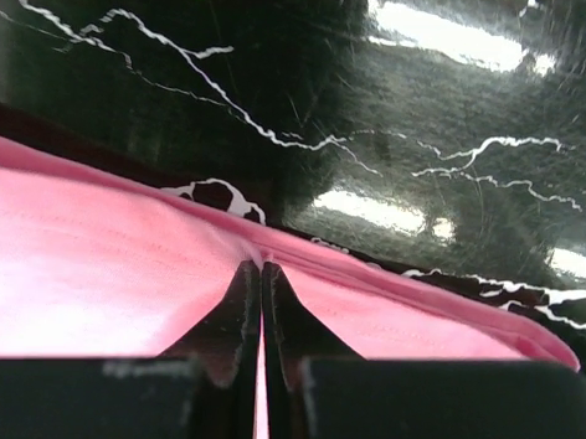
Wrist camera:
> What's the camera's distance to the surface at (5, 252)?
~15.9 cm.
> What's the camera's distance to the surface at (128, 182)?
~14.9 cm.
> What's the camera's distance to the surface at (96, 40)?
~12.6 cm.
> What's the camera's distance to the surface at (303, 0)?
~12.1 cm.
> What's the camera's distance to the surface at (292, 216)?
~15.7 cm.
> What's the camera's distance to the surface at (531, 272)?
~16.9 cm.
